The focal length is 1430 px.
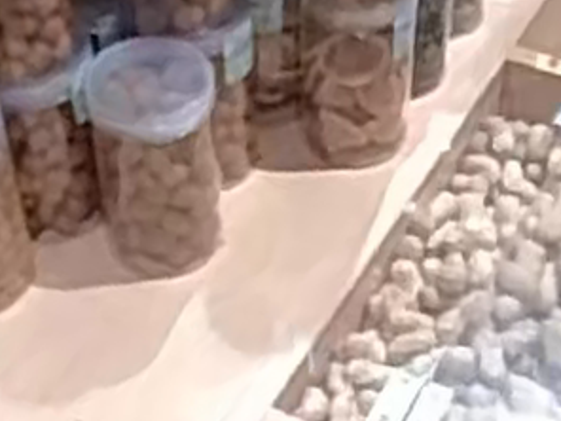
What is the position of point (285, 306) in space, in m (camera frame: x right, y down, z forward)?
(0.003, 0.053, 0.802)

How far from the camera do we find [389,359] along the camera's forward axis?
2.636ft

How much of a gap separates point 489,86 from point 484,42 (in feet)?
0.105

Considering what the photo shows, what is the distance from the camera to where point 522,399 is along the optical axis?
2.594 ft

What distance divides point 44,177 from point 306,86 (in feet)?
0.559

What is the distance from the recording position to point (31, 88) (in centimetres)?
74.7

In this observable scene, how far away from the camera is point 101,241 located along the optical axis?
828 millimetres

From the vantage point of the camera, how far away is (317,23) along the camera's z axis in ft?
2.652

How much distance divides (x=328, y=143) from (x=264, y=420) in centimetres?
20.4

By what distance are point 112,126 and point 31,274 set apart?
0.138m

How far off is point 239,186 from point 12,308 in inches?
6.12

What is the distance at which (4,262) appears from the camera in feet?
2.543

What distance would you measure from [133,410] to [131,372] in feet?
0.135

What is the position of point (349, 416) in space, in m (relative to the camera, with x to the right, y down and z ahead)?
(0.037, 0.109, 0.769)

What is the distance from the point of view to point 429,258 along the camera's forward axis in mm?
848

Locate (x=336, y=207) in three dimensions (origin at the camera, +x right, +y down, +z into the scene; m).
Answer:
(0.034, -0.002, 0.871)

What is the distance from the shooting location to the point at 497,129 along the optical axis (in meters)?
0.923

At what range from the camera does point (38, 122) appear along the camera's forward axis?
0.764 meters
